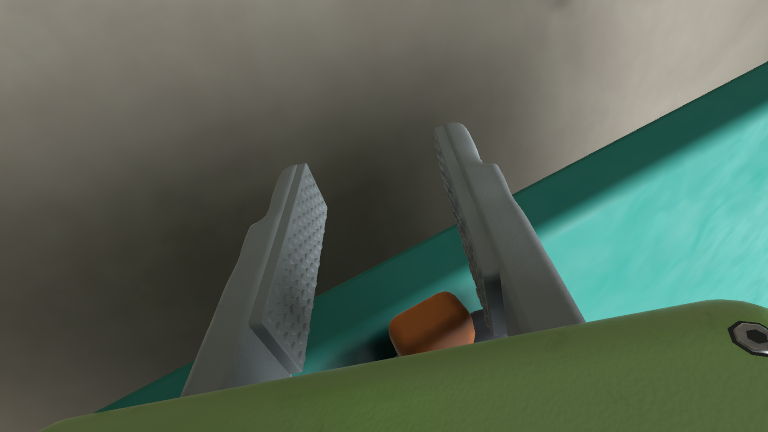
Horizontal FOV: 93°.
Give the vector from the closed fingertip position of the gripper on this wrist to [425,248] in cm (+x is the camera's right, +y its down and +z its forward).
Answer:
(2.5, 4.0, 4.4)

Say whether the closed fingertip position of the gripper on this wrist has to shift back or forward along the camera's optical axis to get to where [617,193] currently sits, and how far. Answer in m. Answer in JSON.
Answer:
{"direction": "forward", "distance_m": 0.042}

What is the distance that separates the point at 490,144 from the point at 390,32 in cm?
44.8

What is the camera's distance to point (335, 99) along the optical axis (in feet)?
2.722

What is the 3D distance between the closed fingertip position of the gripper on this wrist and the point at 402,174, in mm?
865

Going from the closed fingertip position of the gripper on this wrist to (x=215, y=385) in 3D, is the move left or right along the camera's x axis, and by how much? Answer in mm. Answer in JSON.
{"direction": "left", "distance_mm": 28}

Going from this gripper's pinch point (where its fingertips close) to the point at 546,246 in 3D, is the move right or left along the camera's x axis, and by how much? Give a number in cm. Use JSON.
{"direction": "right", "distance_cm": 8.4}

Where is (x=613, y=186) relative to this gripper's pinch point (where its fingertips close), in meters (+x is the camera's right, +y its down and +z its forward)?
(0.122, 0.008, 0.044)

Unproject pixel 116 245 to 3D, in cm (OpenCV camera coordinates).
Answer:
(-58.5, 6.5, 79.5)

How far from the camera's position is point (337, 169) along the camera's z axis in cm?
91.7

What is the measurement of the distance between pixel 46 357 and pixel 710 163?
122.9 centimetres

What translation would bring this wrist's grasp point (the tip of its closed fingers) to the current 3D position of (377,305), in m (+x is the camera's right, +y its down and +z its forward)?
(0.000, 0.065, 0.024)

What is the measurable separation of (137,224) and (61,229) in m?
0.130

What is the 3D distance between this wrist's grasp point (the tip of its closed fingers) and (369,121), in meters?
0.773

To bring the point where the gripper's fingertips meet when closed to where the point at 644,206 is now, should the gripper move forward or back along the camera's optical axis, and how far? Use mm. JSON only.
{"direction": "forward", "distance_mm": 54}

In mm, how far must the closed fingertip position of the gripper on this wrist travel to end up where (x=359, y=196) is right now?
840

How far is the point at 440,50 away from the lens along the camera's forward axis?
87.2 centimetres

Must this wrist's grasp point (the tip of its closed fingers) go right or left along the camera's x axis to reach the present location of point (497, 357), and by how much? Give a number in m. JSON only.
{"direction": "right", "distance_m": 0.017}

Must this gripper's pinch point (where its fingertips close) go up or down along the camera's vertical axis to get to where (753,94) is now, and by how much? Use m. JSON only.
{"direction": "up", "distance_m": 0.049}

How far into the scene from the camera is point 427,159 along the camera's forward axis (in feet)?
3.318
